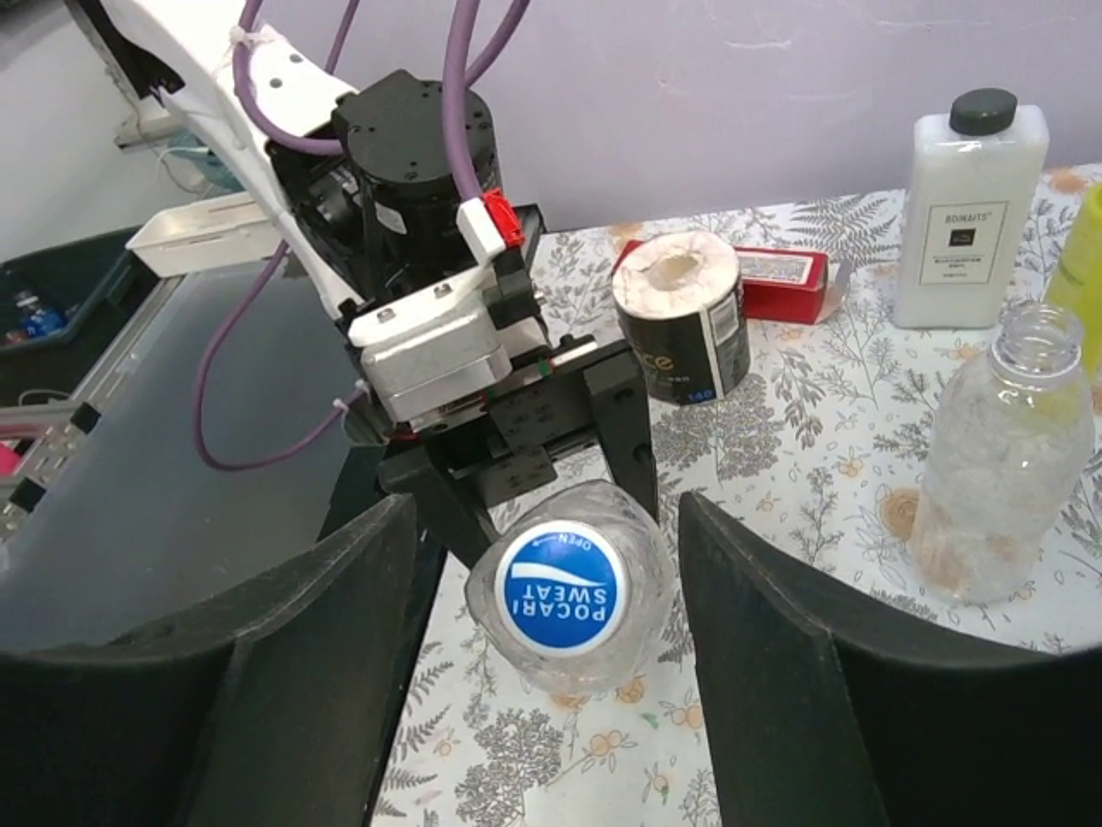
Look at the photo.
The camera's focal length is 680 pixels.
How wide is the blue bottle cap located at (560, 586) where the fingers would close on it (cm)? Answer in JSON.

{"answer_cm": 2.9}

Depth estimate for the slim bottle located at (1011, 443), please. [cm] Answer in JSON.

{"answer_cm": 29.5}

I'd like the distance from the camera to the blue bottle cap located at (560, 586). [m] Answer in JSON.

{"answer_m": 0.143}

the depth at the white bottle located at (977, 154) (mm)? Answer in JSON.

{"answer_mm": 428}

